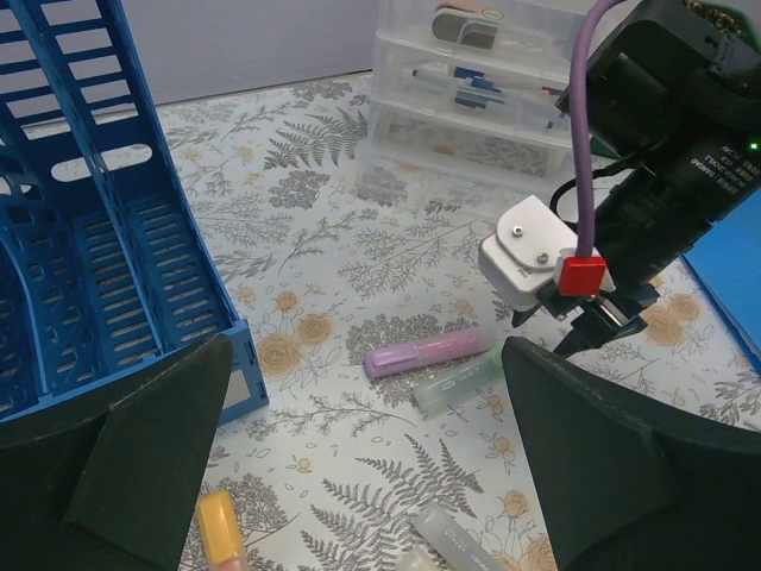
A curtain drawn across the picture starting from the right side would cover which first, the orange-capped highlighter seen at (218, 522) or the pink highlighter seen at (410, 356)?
the pink highlighter
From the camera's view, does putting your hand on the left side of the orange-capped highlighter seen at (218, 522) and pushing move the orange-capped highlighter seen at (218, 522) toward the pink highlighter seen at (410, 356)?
yes
